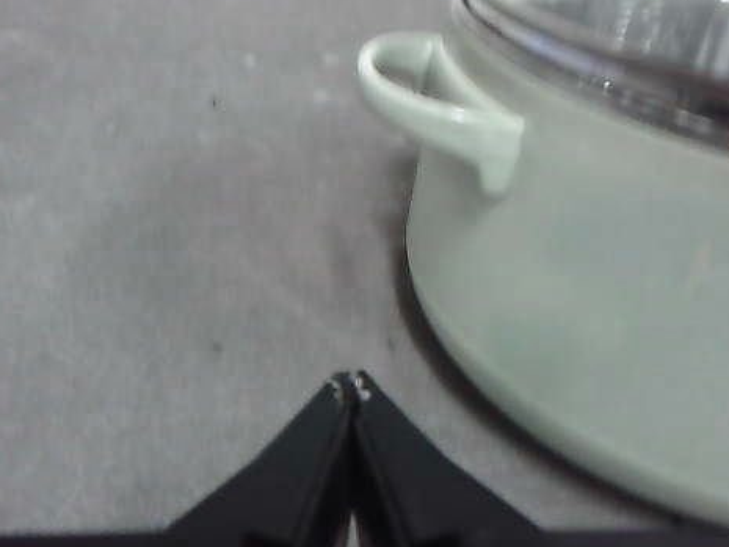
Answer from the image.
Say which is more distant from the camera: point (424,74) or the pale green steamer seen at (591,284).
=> point (424,74)
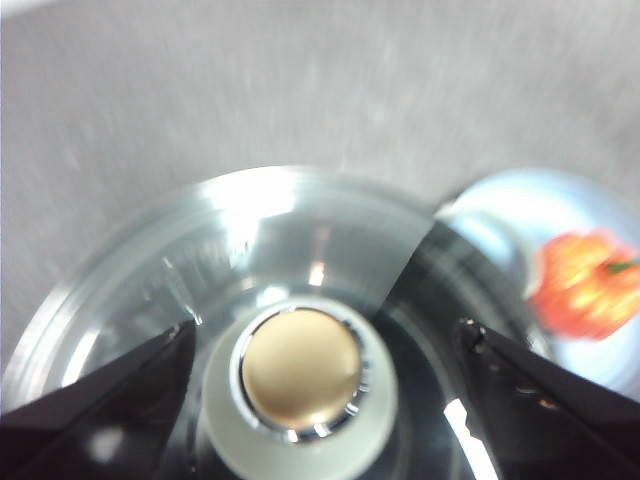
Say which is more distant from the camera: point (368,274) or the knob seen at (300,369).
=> point (368,274)
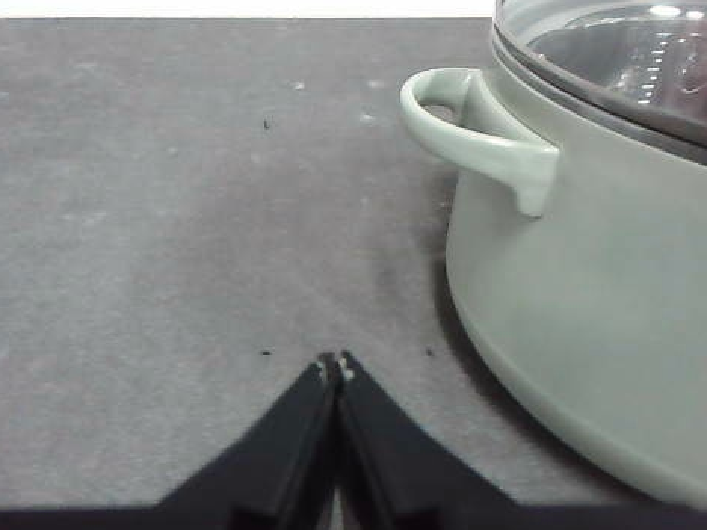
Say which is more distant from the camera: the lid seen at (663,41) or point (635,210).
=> lid seen at (663,41)
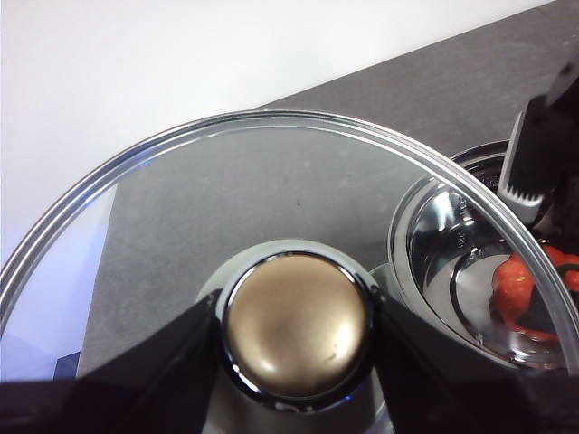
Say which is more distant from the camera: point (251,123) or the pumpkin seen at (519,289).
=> pumpkin seen at (519,289)
